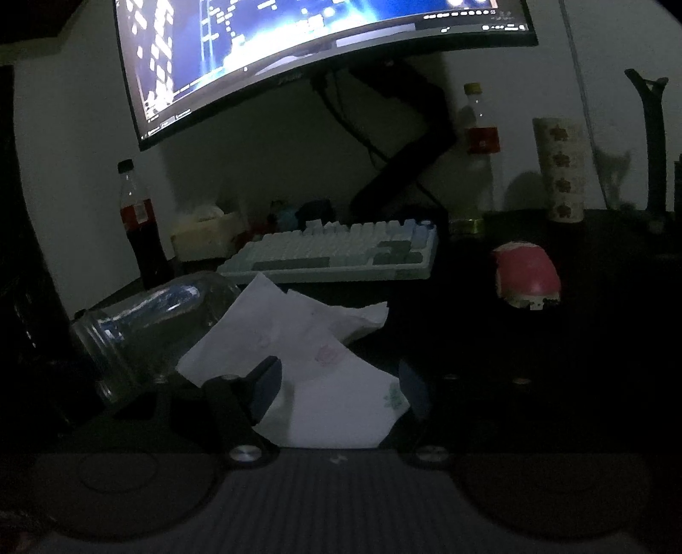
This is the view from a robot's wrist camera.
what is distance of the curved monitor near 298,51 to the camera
0.305 m
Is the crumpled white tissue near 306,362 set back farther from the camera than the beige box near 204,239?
no
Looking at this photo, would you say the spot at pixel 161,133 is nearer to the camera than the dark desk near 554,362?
no
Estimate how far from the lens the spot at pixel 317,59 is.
0.306 m
